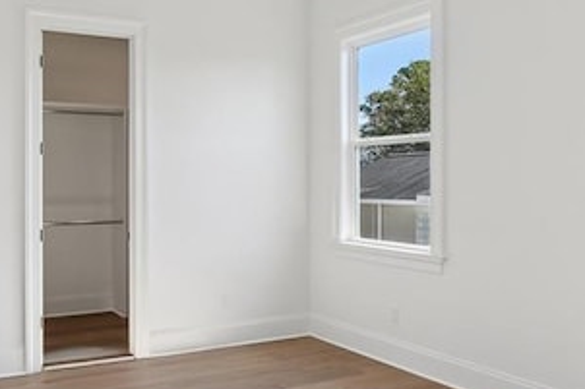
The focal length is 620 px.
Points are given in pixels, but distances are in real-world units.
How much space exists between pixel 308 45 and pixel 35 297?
2872 millimetres

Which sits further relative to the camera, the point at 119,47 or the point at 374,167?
the point at 119,47

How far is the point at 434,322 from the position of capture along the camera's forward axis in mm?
4109

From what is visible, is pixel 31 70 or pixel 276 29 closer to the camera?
pixel 31 70

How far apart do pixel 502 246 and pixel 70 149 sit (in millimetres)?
3716

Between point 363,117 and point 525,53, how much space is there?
142cm

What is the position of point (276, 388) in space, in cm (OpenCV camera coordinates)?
(-12, 116, 381)

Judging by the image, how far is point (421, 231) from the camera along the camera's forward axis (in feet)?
14.3

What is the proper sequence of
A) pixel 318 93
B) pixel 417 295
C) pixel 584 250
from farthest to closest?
pixel 318 93 > pixel 417 295 > pixel 584 250

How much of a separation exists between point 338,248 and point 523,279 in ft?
4.96

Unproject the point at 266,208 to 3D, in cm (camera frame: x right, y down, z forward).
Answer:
(-23, 10, 490)

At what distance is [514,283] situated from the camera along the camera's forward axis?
12.1ft

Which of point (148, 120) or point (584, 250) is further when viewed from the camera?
point (148, 120)

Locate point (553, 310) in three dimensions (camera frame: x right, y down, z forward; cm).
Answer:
(129, 59, 350)

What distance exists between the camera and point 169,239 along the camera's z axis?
4.41 m

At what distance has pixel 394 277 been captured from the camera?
14.4 ft

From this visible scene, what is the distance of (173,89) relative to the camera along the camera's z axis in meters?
4.41

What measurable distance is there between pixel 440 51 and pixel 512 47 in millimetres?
479

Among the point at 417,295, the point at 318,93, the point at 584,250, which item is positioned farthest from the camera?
the point at 318,93

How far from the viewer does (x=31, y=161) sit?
3762 mm

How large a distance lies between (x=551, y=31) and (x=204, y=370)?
281cm

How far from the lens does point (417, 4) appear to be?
4153mm

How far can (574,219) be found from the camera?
3391 mm
